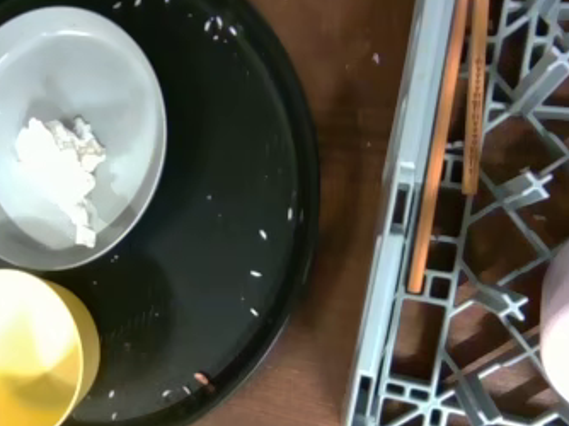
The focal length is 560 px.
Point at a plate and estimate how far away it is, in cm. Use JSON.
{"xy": [60, 69], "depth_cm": 41.3}
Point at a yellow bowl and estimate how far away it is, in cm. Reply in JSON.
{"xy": [17, 336], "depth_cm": 42.6}
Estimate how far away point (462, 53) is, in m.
0.316
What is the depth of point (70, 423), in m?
0.415
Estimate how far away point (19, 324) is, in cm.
42.5
